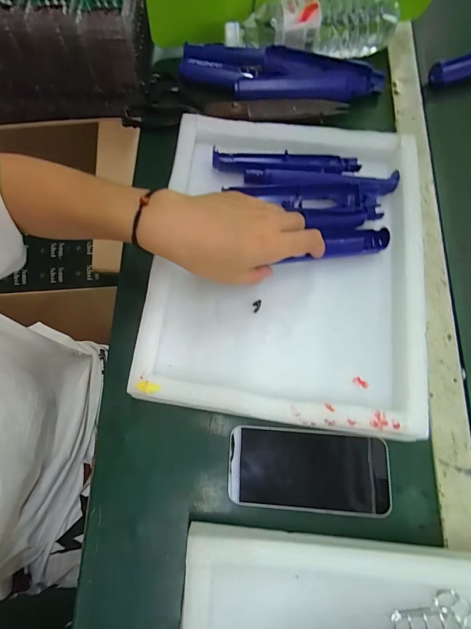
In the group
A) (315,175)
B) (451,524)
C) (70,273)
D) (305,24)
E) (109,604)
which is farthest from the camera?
(70,273)

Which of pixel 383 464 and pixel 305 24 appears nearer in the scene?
pixel 383 464

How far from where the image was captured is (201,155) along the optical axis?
0.44m

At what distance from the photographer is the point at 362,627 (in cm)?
28.0

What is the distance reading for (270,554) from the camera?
27.6 cm

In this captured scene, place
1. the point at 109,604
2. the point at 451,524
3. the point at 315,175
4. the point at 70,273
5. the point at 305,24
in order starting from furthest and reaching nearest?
the point at 70,273 > the point at 305,24 > the point at 315,175 > the point at 451,524 > the point at 109,604

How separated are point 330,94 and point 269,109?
0.09 metres

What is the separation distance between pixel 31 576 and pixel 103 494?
253mm

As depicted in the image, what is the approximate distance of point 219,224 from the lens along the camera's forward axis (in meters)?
0.30

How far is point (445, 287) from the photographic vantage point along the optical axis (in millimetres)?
439

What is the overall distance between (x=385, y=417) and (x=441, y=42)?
2.168 feet

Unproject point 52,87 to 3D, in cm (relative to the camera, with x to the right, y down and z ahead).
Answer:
(-42.5, -50.9, 76.6)

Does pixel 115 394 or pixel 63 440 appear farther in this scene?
pixel 63 440

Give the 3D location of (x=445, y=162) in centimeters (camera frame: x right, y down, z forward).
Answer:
(36.7, -26.4, 69.0)

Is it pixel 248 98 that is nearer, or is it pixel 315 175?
pixel 315 175

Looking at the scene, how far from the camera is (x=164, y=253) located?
11.96 inches

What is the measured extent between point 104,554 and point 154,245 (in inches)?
11.86

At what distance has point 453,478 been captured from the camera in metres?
0.36

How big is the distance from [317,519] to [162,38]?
2.360 ft

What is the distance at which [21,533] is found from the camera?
1.282 ft

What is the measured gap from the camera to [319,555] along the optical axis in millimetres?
278

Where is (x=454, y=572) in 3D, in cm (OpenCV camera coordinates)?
(17.4, 21.1, 28.3)

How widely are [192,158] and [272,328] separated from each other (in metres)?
0.24
